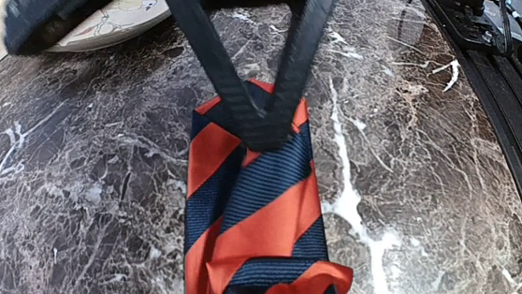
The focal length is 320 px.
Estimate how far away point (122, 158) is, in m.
0.17
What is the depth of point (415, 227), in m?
0.14
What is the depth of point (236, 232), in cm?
12.5
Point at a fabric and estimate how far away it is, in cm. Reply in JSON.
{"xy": [256, 257], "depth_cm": 11.8}
